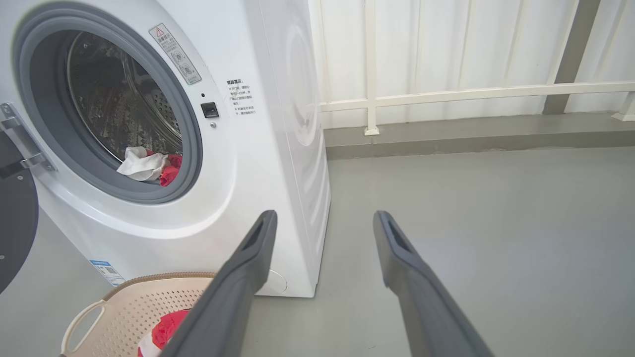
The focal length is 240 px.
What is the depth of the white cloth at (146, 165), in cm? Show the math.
True span ~ 7.8 cm
Opposite edges: (125, 159), (162, 170)
Span in the image = sqrt((162 - 125)**2 + (170 - 159)**2) = 39 px
Distance from the camera = focal length * true span / span in the image = 240 * 7.8 / 39 = 48.0 cm
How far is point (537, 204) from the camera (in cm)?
67.3
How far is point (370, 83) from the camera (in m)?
0.963
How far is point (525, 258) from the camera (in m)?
0.538
